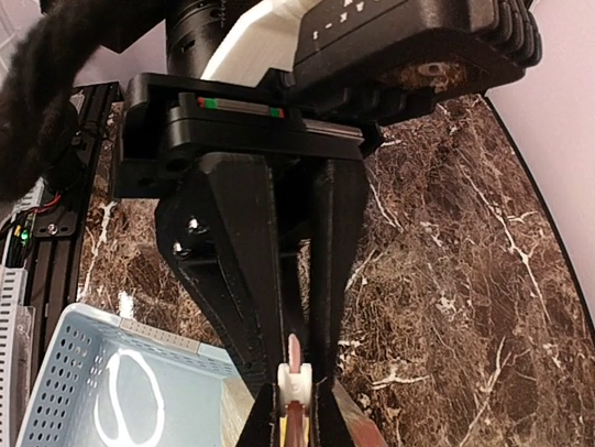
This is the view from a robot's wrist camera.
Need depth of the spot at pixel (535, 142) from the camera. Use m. 0.577 metres
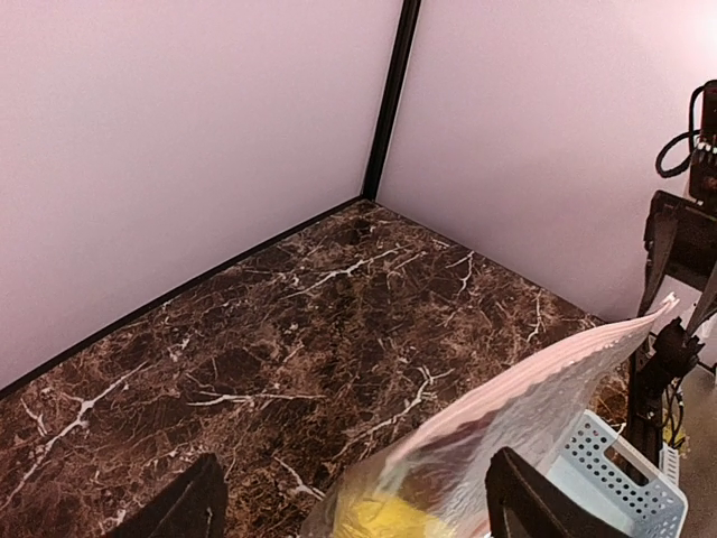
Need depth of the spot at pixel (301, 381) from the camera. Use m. 0.476 metres
